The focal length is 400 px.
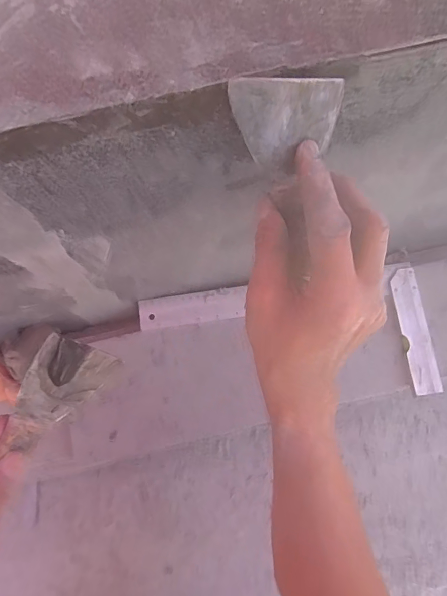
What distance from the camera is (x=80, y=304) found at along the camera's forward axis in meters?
0.472

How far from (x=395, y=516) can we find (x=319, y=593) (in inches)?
11.79

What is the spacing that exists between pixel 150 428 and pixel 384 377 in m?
0.298

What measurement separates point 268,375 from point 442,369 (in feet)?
1.081

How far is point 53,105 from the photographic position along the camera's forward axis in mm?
211

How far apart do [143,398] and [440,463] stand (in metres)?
0.414

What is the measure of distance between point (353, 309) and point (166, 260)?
22.9 cm

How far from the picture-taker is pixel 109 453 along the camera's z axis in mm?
486

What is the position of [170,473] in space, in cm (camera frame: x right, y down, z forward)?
(-7.2, 24.1, 54.7)

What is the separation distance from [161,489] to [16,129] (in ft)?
1.584

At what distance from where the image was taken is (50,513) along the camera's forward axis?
53.8cm

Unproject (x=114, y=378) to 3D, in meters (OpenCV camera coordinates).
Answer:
(-0.136, 0.101, 0.499)

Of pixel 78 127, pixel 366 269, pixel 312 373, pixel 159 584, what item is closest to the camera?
pixel 78 127

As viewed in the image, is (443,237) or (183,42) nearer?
(183,42)

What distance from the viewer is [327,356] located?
256 mm

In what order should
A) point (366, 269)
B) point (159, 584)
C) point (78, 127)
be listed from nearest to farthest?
point (78, 127) < point (366, 269) < point (159, 584)

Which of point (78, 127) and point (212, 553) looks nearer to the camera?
point (78, 127)

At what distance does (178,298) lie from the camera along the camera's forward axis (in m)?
0.520

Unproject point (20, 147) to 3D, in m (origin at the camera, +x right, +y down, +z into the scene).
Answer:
(-0.113, -0.084, 0.221)

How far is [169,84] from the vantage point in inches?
8.32

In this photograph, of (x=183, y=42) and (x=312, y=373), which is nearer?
(x=183, y=42)

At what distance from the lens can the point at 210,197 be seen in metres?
0.319

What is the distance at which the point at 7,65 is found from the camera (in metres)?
0.217
